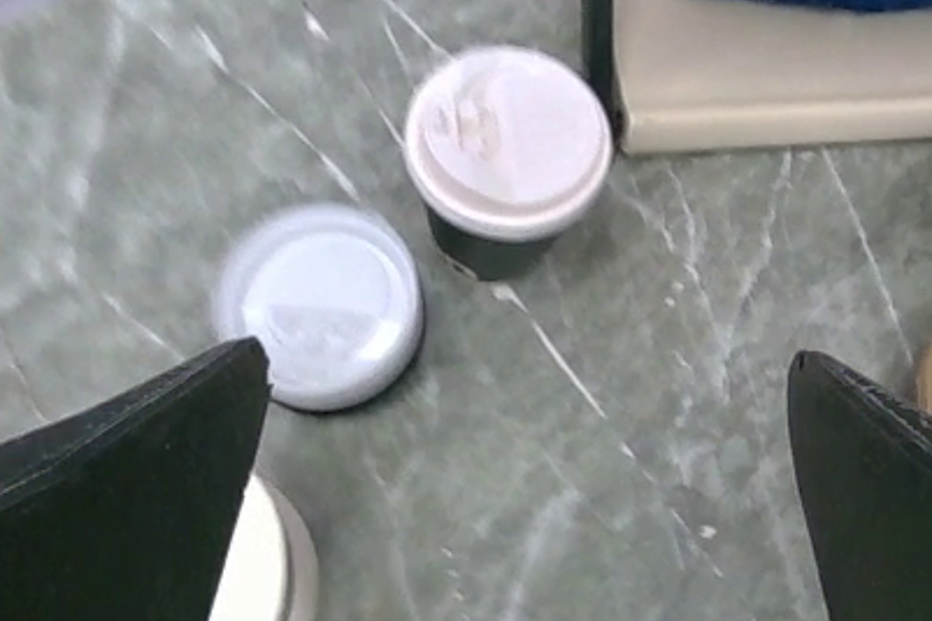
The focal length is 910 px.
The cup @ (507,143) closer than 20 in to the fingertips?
yes

